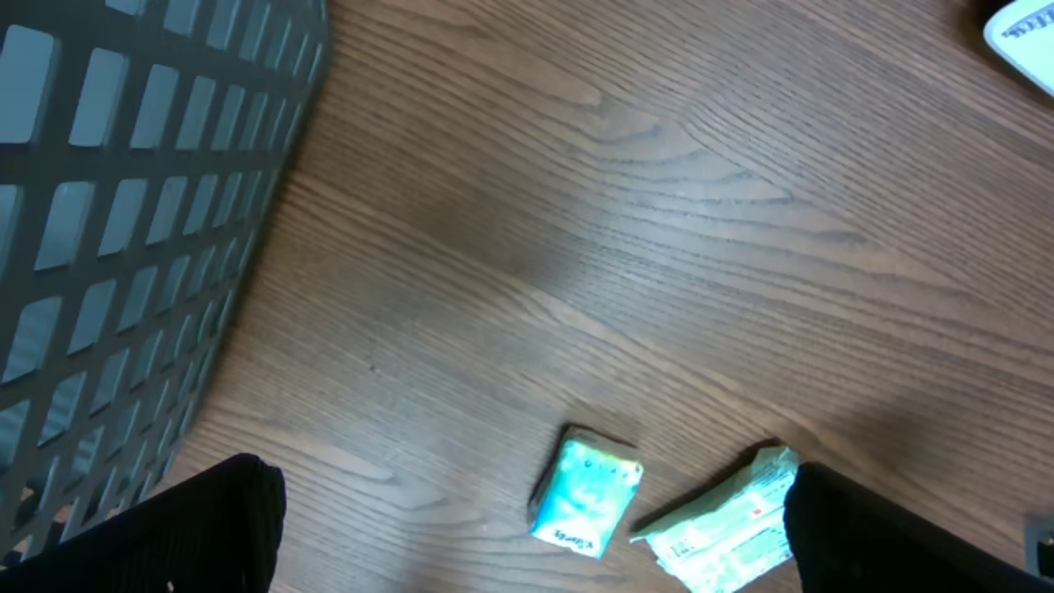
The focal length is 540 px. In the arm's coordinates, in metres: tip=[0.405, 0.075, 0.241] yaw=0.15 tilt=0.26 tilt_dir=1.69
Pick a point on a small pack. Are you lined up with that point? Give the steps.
Small pack: pixel (587, 493)
Going straight down, the gripper lands at: (526, 274)
Error right in the image ≈ 0.038 m
Error up in the image ≈ -0.135 m
Image right, in the arm's axes = (cos(yaw), sin(yaw)) = (cos(0.15), sin(0.15)) = (0.989, 0.149)
Image up, in the arm's axes = (-sin(yaw), cos(yaw)) = (-0.149, 0.989)
Move = error right × image right + error up × image up = 0.038 × (0.989, 0.149) + (-0.135) × (-0.149, 0.989) = (0.058, -0.128) m
Target = tip + move = (0.405, 0.075) + (0.058, -0.128) = (0.463, -0.053) m
Length of the move = √(0.058² + (-0.128)²) = 0.141 m
Lined up (within 0.02 m)? 0.141 ≥ 0.02, so no
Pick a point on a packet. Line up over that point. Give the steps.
Packet: pixel (723, 526)
Going straight down, the gripper lands at: (526, 274)
Error right in the image ≈ 0.128 m
Error up in the image ≈ -0.160 m
Image right, in the arm's axes = (cos(yaw), sin(yaw)) = (cos(0.15), sin(0.15)) = (0.989, 0.149)
Image up, in the arm's axes = (-sin(yaw), cos(yaw)) = (-0.149, 0.989)
Move = error right × image right + error up × image up = 0.128 × (0.989, 0.149) + (-0.160) × (-0.149, 0.989) = (0.150, -0.139) m
Target = tip + move = (0.405, 0.075) + (0.150, -0.139) = (0.555, -0.064) m
Length of the move = √(0.150² + (-0.139)²) = 0.205 m
Lined up before the move (within 0.02 m)? 0.205 ≥ 0.02, so no
